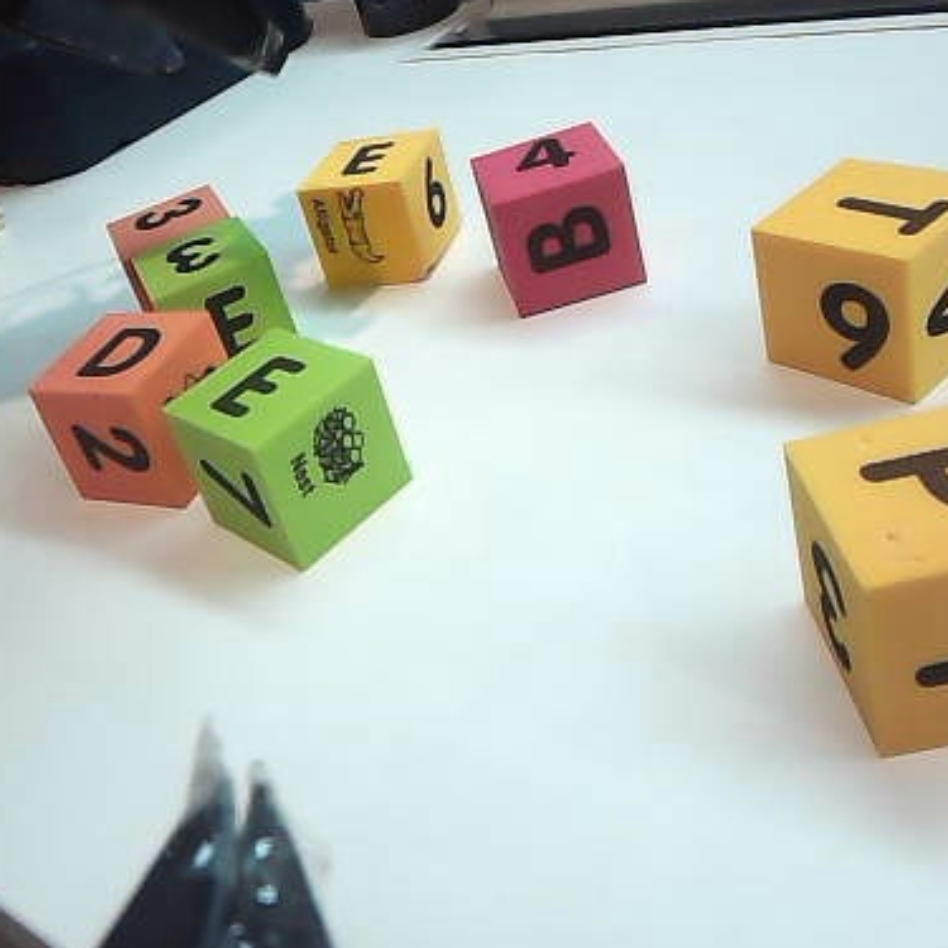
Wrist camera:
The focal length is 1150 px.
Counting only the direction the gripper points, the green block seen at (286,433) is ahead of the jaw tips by 21.7 centimeters.
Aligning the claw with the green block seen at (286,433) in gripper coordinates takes 1.2 centimeters left and 11.7 centimeters down.
